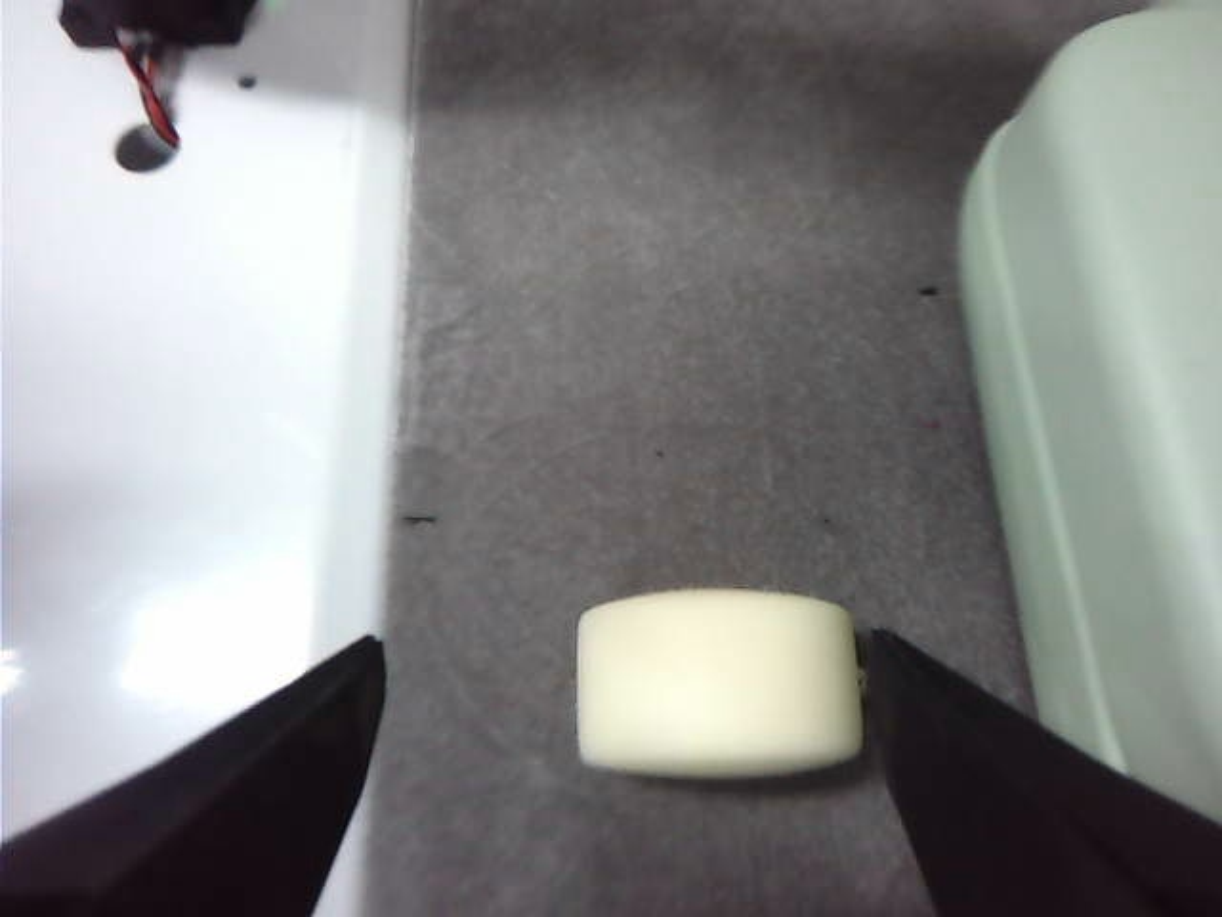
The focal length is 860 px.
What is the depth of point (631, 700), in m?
0.175
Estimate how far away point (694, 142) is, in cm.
26.5
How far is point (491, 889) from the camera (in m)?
0.194
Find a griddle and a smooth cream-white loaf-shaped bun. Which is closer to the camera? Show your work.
Griddle: pixel (1117, 383), depth ≈ 14.7 cm
Smooth cream-white loaf-shaped bun: pixel (716, 681), depth ≈ 17.5 cm
Comparison: 14.7 < 17.5
Closer to the camera: griddle
